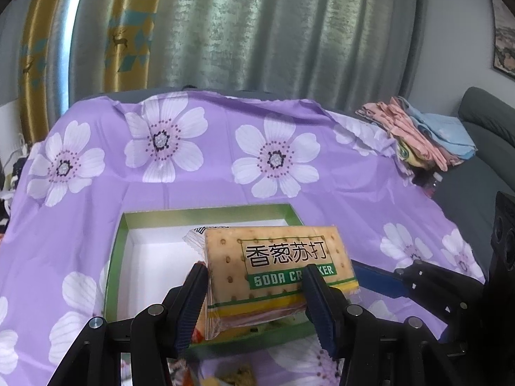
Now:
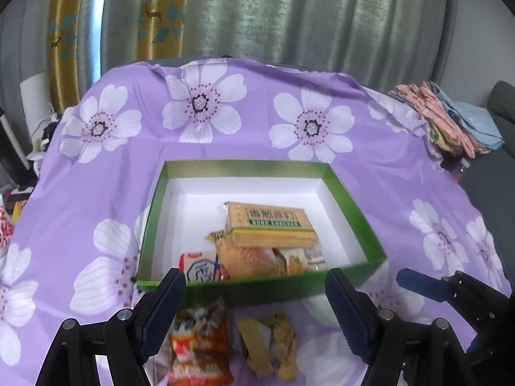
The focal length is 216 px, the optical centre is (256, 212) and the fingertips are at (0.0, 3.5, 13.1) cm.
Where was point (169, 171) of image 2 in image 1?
[127, 222]
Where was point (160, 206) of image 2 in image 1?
[121, 261]
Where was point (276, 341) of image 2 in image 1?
out of view
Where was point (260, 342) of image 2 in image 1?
out of view
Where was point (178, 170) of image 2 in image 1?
[136, 220]
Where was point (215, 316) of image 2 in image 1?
[179, 376]
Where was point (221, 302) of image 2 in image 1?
[183, 364]
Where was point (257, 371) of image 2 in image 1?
out of view
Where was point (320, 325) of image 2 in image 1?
[285, 372]
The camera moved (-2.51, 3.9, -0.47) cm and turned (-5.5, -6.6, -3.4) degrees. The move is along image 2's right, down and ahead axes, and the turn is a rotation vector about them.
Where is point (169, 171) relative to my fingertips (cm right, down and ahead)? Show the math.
Match in image 1: (127, 222)
Lens distortion: too large to triangulate
Depth by eye ≈ 30.9 cm
Right of the camera ≈ -13.4 cm
Down from the camera ≈ -6.3 cm
From the fingertips = (right, down, depth) - fingertips = (-13.4, -6.3, 30.9) - (0.0, 3.5, 13.1) = (-13.4, -9.8, 17.8) cm
Between the fingers? no
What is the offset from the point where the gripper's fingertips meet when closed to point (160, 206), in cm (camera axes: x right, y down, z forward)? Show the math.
Match in image 1: (121, 261)
Lens distortion: too large to triangulate
Depth by eye ≈ 26.8 cm
Right of the camera ≈ -12.7 cm
Down from the camera ≈ -0.8 cm
From the fingertips = (right, down, depth) - fingertips = (-12.7, -0.8, 26.8) - (0.0, 3.5, 13.1) = (-12.7, -4.3, 13.7) cm
Between the fingers? no
